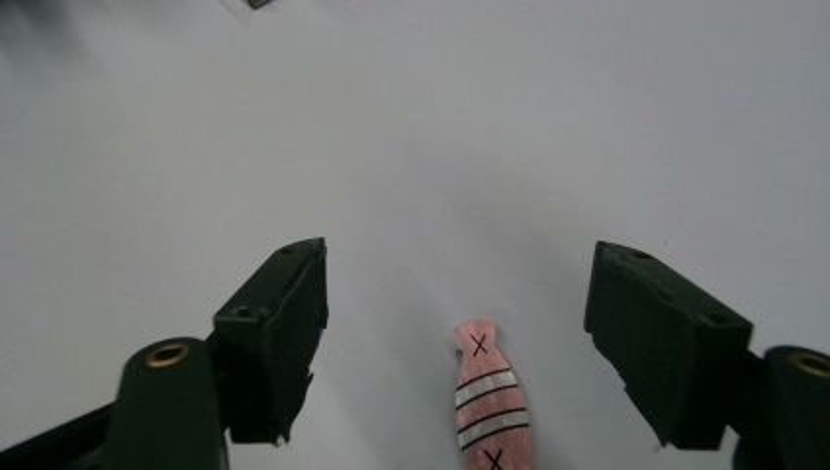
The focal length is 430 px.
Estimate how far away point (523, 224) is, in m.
0.175
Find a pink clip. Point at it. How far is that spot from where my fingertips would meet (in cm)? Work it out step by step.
Where the fingertips would meet: at (447, 259), depth ≈ 11.2 cm
Pink clip: at (492, 402), depth ≈ 13.9 cm
Forward = object depth - fingertip depth = 13.9 - 11.2 = 2.7 cm
Right of the fingertips ≈ 1.7 cm
Down from the fingertips ≈ 4.8 cm
Straight-line distance = √(forward² + right² + down²) = √(2.7² + 1.7² + 4.8²) = 5.8 cm
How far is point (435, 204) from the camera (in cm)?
18.4
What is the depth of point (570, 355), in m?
0.146
